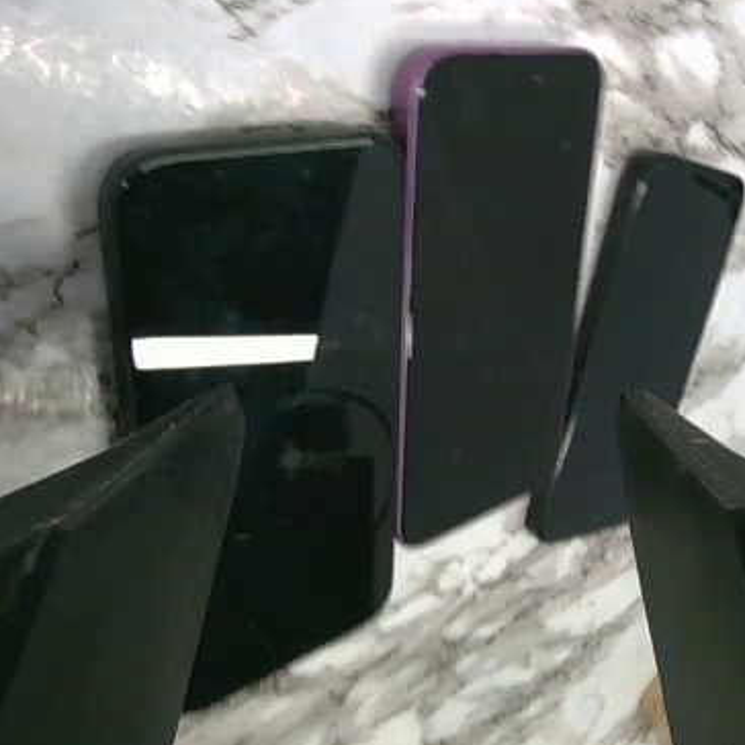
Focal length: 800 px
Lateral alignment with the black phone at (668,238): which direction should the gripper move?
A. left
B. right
B

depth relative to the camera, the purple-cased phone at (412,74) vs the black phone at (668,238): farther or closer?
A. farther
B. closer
B

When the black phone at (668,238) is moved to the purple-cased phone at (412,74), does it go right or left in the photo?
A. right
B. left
B

